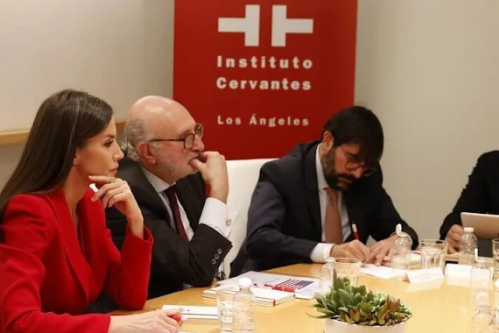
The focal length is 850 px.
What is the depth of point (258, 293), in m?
2.68
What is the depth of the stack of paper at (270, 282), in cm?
289.8
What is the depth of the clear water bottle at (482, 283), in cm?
281.2
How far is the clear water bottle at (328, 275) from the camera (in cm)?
268.4
